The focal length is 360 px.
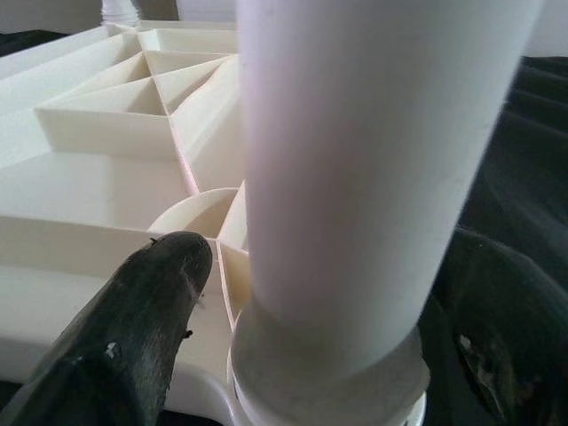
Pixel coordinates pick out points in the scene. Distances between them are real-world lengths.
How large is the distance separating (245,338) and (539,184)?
207mm

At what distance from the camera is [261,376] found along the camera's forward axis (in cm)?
7.4

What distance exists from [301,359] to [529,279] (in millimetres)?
42

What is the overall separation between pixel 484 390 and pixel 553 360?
0.015m

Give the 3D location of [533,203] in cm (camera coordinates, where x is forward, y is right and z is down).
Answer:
(19.5, 13.5, -0.3)

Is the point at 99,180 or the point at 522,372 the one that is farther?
the point at 99,180

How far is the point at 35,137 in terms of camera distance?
0.248 metres

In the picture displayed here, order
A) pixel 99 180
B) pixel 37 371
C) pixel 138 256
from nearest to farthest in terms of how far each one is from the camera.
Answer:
pixel 37 371 < pixel 138 256 < pixel 99 180

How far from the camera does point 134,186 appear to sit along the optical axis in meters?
0.222

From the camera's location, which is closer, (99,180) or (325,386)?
(325,386)

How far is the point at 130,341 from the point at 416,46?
0.060 meters

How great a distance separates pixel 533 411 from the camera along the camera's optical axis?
0.058 meters

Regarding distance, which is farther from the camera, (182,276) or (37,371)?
(182,276)

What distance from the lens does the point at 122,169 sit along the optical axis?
237mm

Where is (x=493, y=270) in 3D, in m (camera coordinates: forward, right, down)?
(0.068, 0.040, 0.012)

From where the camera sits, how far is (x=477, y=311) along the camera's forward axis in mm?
70

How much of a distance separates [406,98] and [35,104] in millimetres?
338

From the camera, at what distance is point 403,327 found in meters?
0.066

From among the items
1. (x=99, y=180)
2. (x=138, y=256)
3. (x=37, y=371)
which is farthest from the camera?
(x=99, y=180)

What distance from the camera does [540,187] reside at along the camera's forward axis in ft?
0.671

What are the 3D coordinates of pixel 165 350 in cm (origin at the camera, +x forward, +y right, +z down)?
(6.7, -2.2, 2.6)

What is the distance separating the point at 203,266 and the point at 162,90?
24.3cm

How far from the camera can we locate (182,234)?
89 mm
